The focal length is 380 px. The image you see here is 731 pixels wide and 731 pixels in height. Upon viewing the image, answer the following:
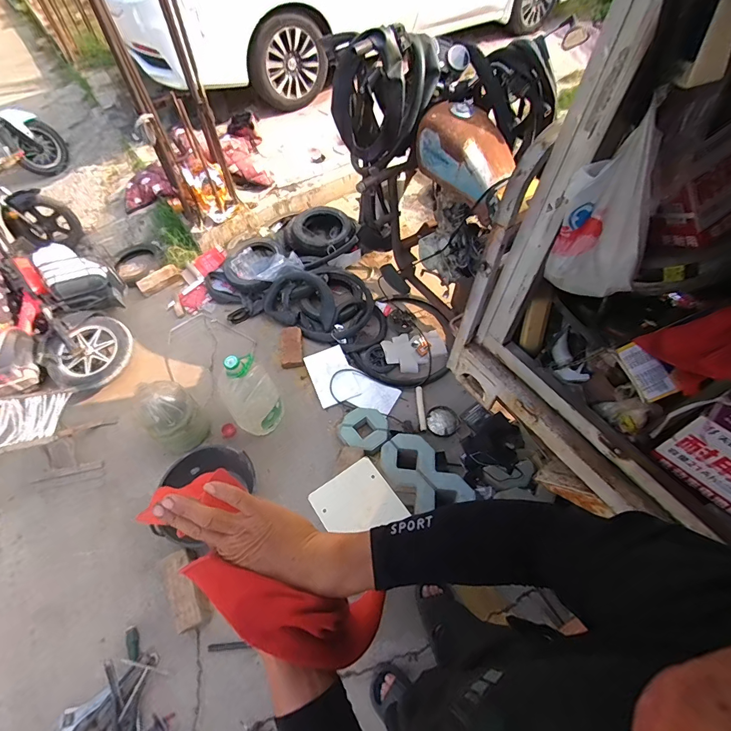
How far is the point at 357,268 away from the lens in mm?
2255

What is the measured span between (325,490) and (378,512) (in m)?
0.18

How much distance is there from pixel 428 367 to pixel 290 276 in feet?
2.86

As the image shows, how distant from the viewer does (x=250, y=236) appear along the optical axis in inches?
92.33

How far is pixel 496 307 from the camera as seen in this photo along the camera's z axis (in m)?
1.05

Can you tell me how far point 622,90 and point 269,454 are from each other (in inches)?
62.27

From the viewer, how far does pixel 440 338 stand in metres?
1.97

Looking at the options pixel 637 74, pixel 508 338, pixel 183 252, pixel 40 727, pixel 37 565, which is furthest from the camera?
pixel 183 252

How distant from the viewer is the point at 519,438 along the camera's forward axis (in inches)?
65.35

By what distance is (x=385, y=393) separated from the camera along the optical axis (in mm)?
1807

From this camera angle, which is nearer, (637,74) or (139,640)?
(637,74)

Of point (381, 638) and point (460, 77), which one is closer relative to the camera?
point (381, 638)

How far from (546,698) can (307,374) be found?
5.476 feet

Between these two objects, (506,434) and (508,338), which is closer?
(508,338)

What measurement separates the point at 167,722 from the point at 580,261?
1.72 meters

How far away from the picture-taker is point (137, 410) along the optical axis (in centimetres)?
149.5

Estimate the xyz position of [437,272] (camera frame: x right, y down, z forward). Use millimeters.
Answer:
(317, -410, 1691)

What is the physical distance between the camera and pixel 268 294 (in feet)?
6.79

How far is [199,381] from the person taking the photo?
6.184ft

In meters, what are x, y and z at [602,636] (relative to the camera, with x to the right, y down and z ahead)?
(0.167, 0.191, 0.271)

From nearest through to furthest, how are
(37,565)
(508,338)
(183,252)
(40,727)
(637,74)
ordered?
(637,74) → (508,338) → (40,727) → (37,565) → (183,252)

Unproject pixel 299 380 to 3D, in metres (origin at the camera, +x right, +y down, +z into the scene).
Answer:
(-0.318, 0.070, 1.859)

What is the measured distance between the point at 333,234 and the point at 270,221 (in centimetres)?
42.1
